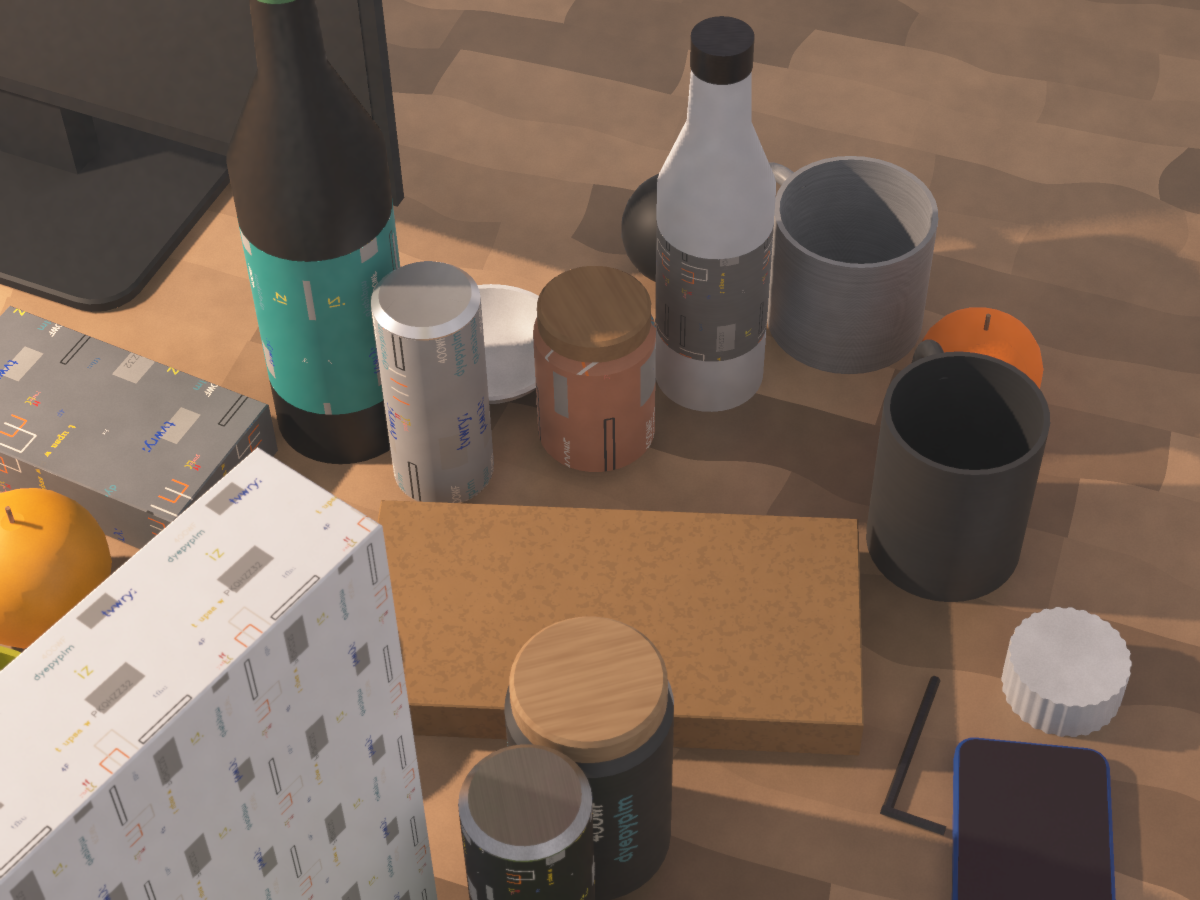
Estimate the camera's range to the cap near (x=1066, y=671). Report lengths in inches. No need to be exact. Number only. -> 39
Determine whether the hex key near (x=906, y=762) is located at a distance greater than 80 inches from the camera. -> no
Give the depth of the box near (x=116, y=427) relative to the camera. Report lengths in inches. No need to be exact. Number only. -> 42
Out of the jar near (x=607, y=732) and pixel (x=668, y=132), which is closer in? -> jar near (x=607, y=732)
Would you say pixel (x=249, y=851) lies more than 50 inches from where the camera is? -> no
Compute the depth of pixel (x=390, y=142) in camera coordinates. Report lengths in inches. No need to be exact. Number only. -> 43
